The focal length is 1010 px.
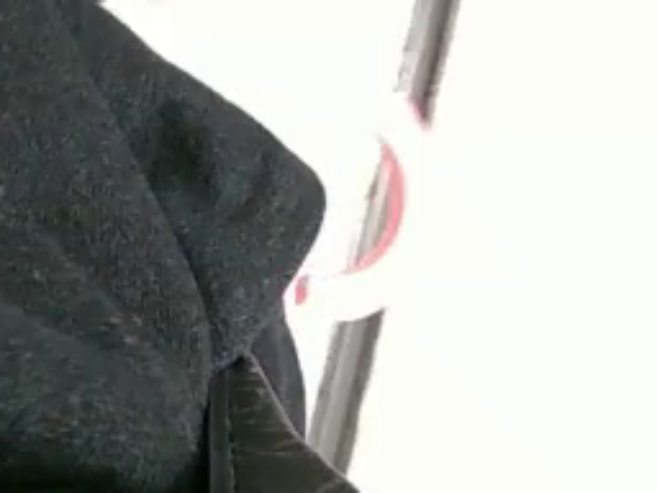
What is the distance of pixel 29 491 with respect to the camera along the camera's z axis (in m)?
0.09

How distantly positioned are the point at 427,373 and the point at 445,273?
0.04 meters

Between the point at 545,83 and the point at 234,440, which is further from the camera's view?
the point at 545,83

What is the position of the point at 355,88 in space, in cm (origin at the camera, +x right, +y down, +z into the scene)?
(1.0, -6.3, 40.7)

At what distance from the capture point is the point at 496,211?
0.45m

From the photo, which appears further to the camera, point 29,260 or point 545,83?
point 545,83

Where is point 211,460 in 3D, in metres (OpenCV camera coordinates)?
(-0.012, 0.021, 0.099)

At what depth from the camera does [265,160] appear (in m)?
0.15

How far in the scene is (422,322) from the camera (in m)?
0.44

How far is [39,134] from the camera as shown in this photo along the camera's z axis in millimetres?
125

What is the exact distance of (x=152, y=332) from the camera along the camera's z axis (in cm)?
13.1

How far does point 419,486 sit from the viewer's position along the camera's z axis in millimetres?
443

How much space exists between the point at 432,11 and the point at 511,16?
4.2cm

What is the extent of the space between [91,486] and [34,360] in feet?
0.09

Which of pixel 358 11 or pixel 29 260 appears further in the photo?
pixel 358 11

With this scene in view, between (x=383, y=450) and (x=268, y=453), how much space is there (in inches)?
13.36

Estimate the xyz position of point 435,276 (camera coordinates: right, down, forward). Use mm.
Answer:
(45, 13, 437)

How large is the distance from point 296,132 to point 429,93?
0.07 meters

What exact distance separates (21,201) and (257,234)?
38 millimetres

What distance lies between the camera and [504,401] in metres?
0.47

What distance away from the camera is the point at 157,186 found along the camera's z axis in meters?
0.14
